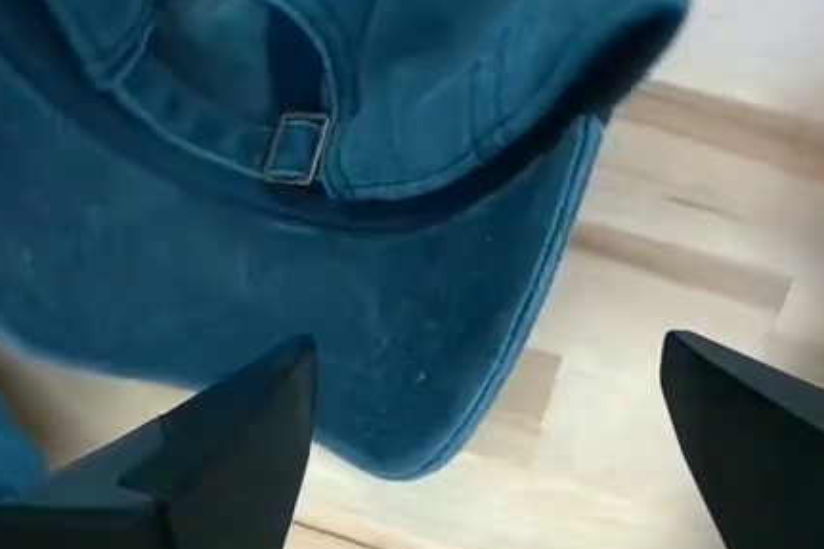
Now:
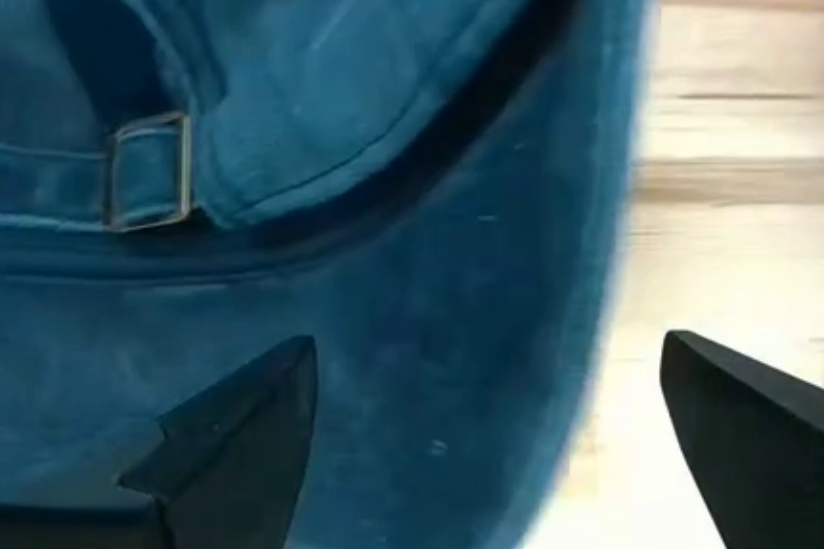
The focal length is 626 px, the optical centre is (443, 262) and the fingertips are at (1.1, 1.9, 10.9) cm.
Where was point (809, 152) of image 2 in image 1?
[749, 261]
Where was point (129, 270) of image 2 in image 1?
[263, 206]
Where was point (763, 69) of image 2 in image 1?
[727, 194]
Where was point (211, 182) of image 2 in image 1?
[332, 166]
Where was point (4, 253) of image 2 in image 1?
[194, 173]
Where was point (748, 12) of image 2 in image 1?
[724, 152]
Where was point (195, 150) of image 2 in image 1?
[328, 143]
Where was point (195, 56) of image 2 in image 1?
[345, 85]
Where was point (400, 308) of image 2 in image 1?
[421, 279]
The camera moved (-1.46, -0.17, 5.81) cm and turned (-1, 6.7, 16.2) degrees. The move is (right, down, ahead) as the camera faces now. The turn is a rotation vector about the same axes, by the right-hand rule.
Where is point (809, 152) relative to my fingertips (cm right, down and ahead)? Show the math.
Same point in image 1: (749, 261)
Lens distortion: small
With the camera's turn undone = (749, 261) rotated by (1, -6.7, -16.2) degrees = (651, 179)
Parallax in x = 651 - 809 = -158 px
Pixels from centre = 651 - 443 = 208 px
Depth = (focal length * move right - pixels from centre * move ahead) / parallax = (626 * (-1.46) - 208 * 5.81) / (-158) = (-913.96 - 1208.48) / (-158) = -2122.44 / (-158) = 13.4 cm
Right of the camera = (x - centre x) * depth / focal length = (809 - 443) * 13.4 / 626 = 7.8 cm
Down from the camera = (y - centre y) * depth / focal length = (152 - 262) * 13.4 / 626 = -2.4 cm
From the fingertips = (right, down, depth) - fingertips = (7.8, -2.4, 13.4) - (1.1, 1.9, 10.9) = (6.7, -4.3, 2.5) cm
Is that point where the fingertips would close? no
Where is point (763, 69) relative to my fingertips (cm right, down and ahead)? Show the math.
Same point in image 1: (727, 194)
Lens distortion: small
With the camera's turn undone = (727, 194) rotated by (1, -6.7, -16.2) degrees = (614, 123)
Parallax in x = 614 - 763 = -149 px
Pixels from centre = 614 - 443 = 171 px
Depth = (focal length * move right - pixels from centre * move ahead) / parallax = (626 * (-1.46) - 171 * 5.81) / (-149) = (-913.96 - 993.51) / (-149) = -1907.47 / (-149) = 12.8 cm
Right of the camera = (x - centre x) * depth / focal length = (763 - 443) * 12.8 / 626 = 6.5 cm
Down from the camera = (y - centre y) * depth / focal length = (69 - 262) * 12.8 / 626 = -3.9 cm
From the fingertips = (right, down, depth) - fingertips = (6.5, -3.9, 12.8) - (1.1, 1.9, 10.9) = (5.4, -5.8, 1.9) cm
Is that point where the fingertips would close? no
